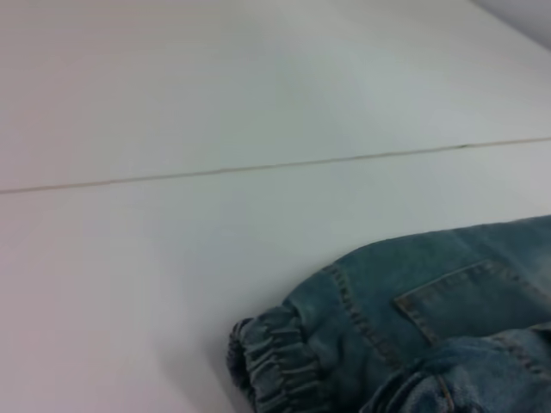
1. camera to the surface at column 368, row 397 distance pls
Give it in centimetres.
about 29.6cm
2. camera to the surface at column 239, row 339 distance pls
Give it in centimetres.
about 29.0cm
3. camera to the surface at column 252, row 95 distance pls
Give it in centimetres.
about 52.4cm
